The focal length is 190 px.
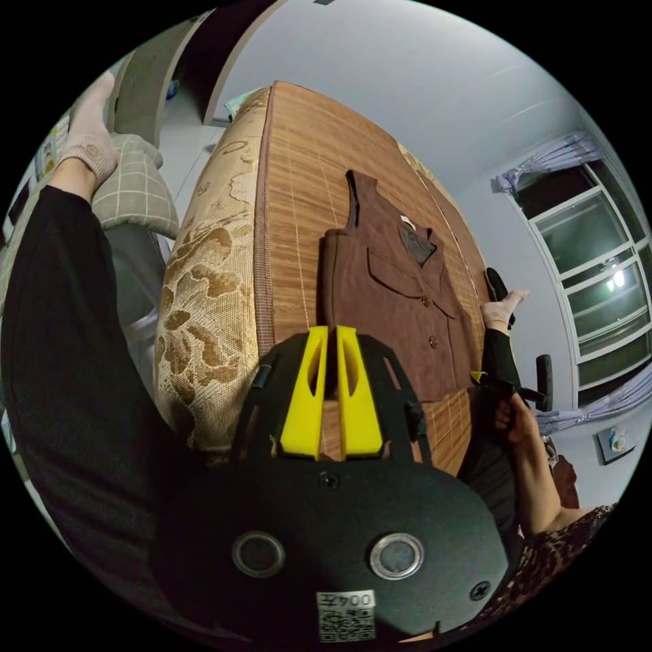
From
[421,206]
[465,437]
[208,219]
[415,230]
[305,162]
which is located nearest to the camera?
[208,219]

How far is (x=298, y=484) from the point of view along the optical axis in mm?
45

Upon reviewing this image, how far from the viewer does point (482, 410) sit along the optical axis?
42.9 centimetres

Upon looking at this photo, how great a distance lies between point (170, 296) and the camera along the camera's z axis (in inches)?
6.52

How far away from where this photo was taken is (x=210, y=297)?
0.523ft

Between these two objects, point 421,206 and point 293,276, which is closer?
point 293,276

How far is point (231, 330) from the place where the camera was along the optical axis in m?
0.159

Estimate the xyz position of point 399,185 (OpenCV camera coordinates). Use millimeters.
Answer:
(247, -509, 528)

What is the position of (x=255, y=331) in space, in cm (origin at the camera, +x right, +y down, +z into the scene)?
(-6.7, 0.0, 16.6)

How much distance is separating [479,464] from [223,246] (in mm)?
639

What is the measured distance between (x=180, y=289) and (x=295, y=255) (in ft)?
0.437

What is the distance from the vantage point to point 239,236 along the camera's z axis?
0.182m

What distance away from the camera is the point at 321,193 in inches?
10.74

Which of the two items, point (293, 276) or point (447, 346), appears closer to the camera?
point (293, 276)

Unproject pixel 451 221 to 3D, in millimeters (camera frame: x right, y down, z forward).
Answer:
(700, -623, 849)

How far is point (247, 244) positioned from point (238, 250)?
0.49 inches

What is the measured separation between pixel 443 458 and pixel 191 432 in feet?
1.375

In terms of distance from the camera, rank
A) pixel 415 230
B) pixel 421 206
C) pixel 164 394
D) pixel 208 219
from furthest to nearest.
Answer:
pixel 421 206, pixel 415 230, pixel 208 219, pixel 164 394

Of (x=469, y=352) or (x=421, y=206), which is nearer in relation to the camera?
(x=469, y=352)

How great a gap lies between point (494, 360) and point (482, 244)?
7.680ft

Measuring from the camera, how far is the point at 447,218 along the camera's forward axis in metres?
0.808

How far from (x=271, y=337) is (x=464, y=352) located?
48.4cm

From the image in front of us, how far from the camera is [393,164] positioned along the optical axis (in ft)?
1.994
